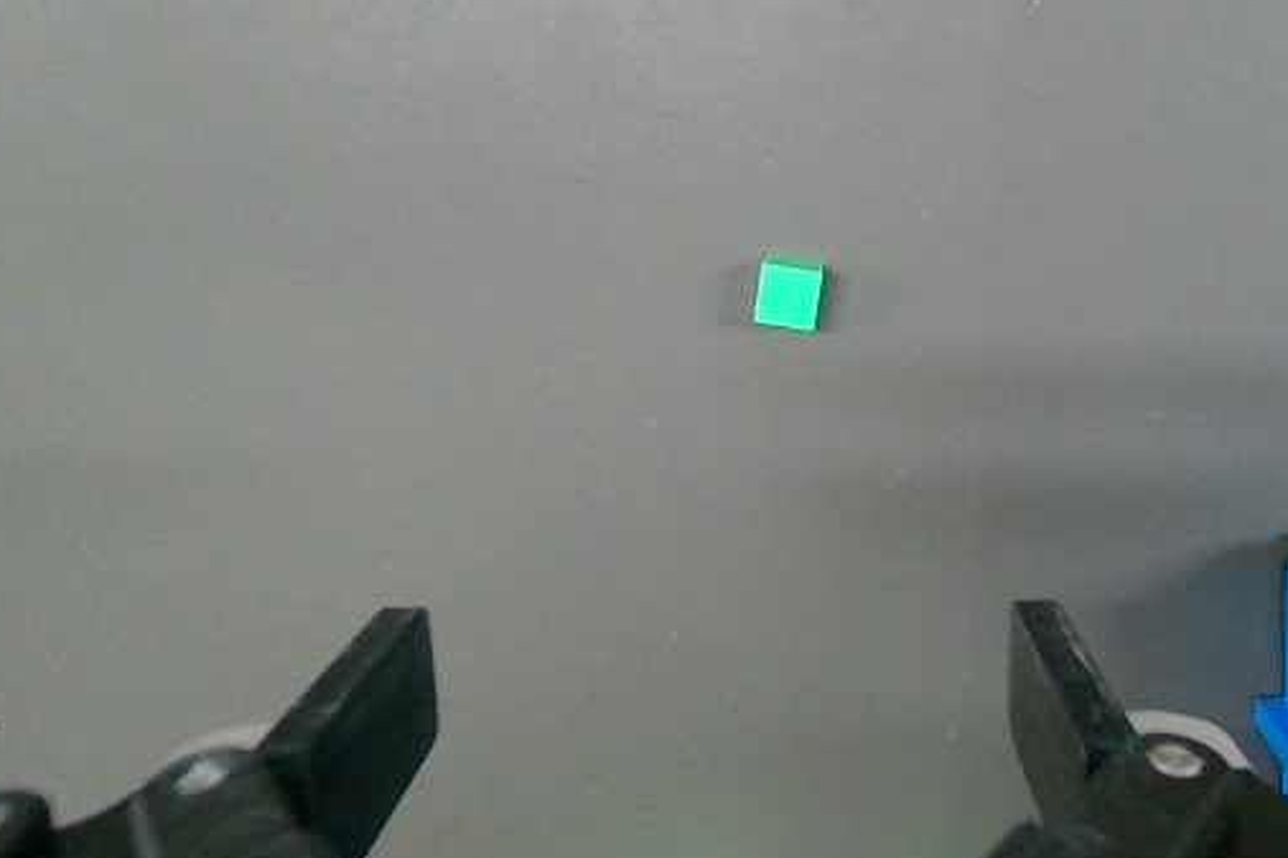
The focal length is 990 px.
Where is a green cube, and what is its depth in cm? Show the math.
Location: (787, 283)
Edge pixels: (784, 328), (793, 260)
Size in the image = √((793 − 784)² + (328 − 260)²) = 69 px
Physical size ≈ 4.0 cm
Distance from the camera = focal length × physical size ÷ size in the image = 990 × 4.0 ÷ 69 = 57.4 cm
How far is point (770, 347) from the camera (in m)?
0.608
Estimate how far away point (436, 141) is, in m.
0.596
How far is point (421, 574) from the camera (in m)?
0.648
